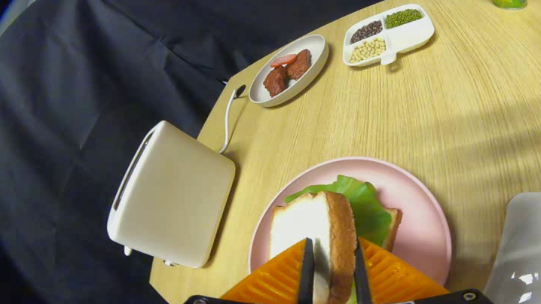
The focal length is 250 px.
1. Using depth, how far is pixel (x=415, y=216) from the round wooden table seen at (x=519, y=101) (cm)? Number only.
16.7
2. Of the leafy greens seen at (x=361, y=202) and the cream toaster seen at (x=172, y=196), which sits deeper in the scene?
cream toaster
3. Which of the pink plate seen at (x=424, y=222) and pixel (x=422, y=72) is at the front, depth-wise?
pink plate seen at (x=424, y=222)
4. I'm wondering how far the leafy greens seen at (x=361, y=202) is from the cream toaster seen at (x=172, y=196). Give it in cm. Number only.
25.9
5. Compute the depth of the round wooden table seen at (x=519, y=101) in camera coordinates. Give it in cm. Number only.
13.9
6. Estimate depth: pixel (x=415, y=216). Give it in cm. Number only.
16.9
7. what's the real distance the pink plate seen at (x=424, y=222) to pixel (x=295, y=297)
Give it in cm. Number only.
13.4
